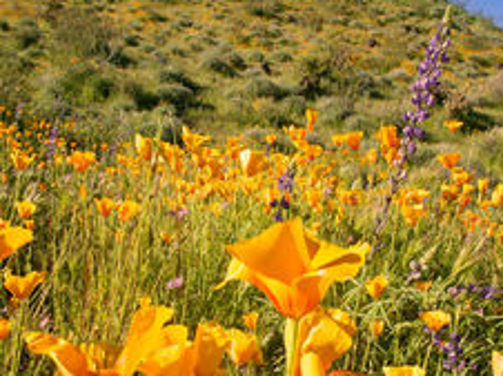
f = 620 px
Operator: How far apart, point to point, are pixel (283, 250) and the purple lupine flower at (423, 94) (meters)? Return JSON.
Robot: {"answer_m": 0.333}
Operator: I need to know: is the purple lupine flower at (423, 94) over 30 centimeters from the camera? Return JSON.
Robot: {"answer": true}
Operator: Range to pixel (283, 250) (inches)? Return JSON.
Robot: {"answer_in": 8.6}
